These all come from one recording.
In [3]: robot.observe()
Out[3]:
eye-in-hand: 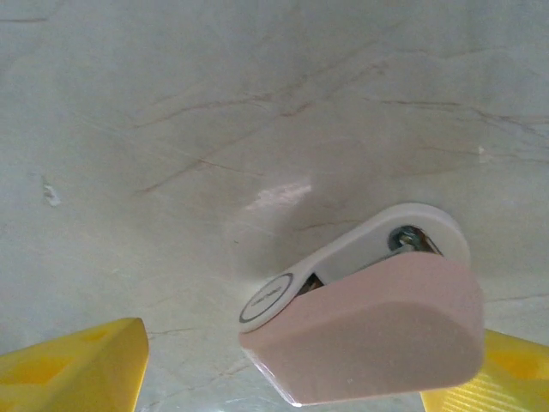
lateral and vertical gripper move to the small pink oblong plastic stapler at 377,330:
2.1 centimeters to the right and 1.9 centimeters up.
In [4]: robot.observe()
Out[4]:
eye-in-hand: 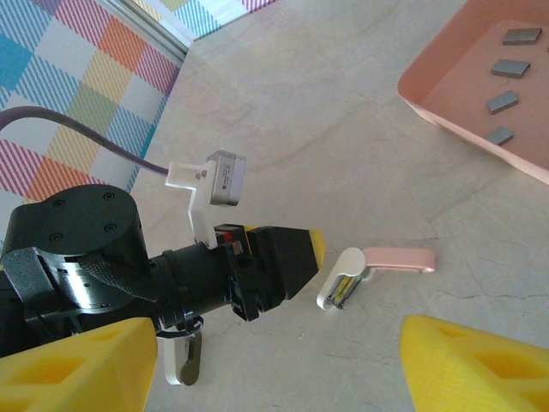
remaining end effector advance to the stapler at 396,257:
18.5 centimeters.
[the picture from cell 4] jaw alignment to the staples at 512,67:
21.2 centimeters to the right and 5.3 centimeters up.
